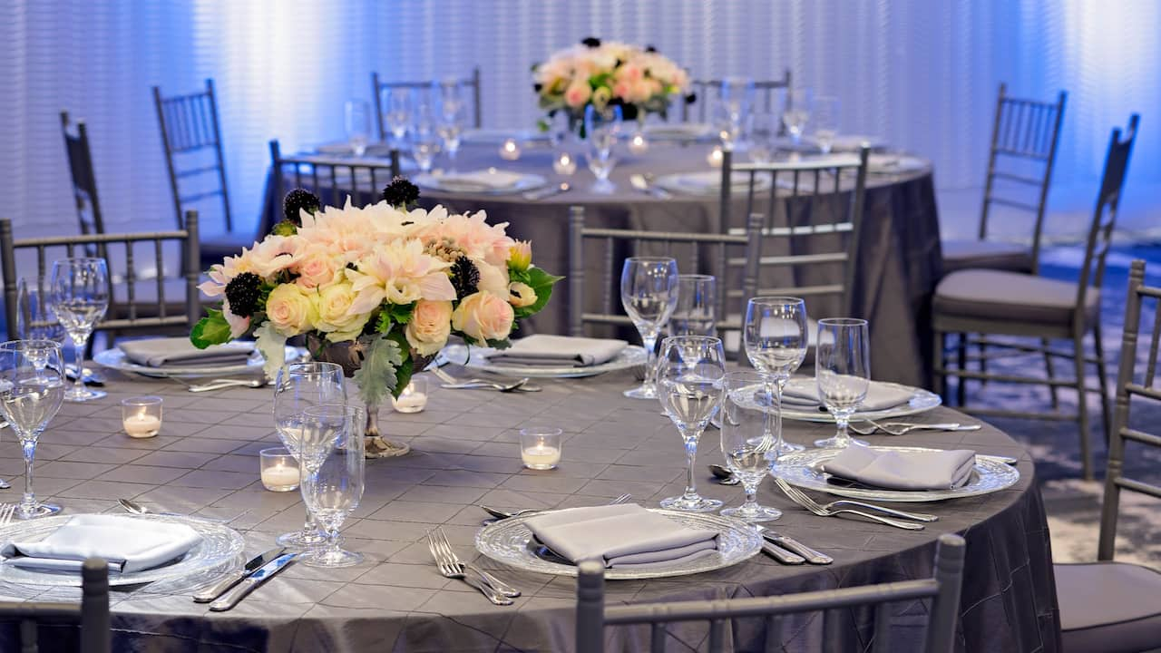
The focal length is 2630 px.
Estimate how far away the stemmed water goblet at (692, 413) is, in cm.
332.3
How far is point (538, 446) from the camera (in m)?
3.481
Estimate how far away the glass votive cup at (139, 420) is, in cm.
363.6
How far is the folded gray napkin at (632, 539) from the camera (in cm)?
310.6
